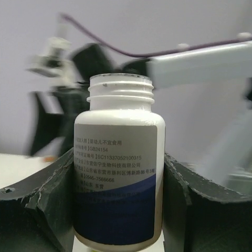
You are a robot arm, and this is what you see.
**Say which is more distant from the camera: the spot at pixel (113, 22) or the bottle at (117, 173).
a: the spot at pixel (113, 22)
b: the bottle at (117, 173)**
a

**Say which is more distant from the camera: the spot at pixel (152, 213) or the spot at pixel (93, 58).
a: the spot at pixel (93, 58)
b: the spot at pixel (152, 213)**
a

**Say which is more distant from the camera: the spot at pixel (206, 164) or the spot at pixel (192, 46).
a: the spot at pixel (192, 46)
b: the spot at pixel (206, 164)**
a

**Say which is more distant from the camera: the spot at pixel (143, 106) or the spot at pixel (18, 196).
a: the spot at pixel (18, 196)
b: the spot at pixel (143, 106)**
b

